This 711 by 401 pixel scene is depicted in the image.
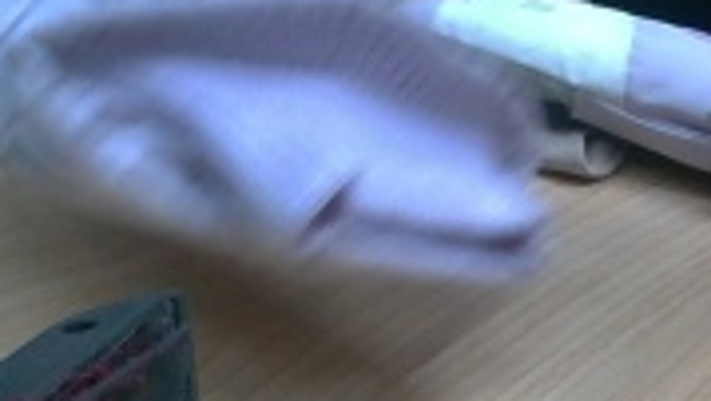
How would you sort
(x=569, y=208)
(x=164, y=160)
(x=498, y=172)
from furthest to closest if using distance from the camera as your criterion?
(x=569, y=208), (x=498, y=172), (x=164, y=160)

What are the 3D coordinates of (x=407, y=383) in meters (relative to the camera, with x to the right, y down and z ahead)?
(0.013, 0.046, 0.213)

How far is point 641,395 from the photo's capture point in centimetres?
20.2

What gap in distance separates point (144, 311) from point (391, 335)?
0.15 metres

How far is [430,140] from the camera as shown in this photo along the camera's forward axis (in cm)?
18.2

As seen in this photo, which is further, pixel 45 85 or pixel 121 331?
pixel 45 85

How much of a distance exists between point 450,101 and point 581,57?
0.16 metres

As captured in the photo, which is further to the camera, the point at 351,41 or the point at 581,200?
the point at 581,200

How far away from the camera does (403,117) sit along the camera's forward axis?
0.598 feet

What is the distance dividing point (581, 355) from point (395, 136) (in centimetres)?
8.3

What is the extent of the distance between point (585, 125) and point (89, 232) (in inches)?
7.06

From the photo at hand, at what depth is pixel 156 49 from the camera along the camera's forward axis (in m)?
0.17

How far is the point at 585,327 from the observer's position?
0.23 metres

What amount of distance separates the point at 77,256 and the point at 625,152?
0.660ft

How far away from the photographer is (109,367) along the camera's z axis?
0.08 m

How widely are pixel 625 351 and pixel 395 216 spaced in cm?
8.8

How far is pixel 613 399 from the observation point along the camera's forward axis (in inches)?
7.93

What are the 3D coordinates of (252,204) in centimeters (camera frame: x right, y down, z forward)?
(-1.7, 0.1, 15.9)

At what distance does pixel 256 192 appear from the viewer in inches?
6.20

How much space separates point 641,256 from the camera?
0.27 meters

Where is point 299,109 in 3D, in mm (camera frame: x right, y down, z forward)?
(-10, -17, 174)

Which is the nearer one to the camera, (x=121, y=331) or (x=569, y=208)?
(x=121, y=331)

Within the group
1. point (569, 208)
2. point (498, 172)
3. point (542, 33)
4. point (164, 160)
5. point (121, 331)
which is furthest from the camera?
point (542, 33)
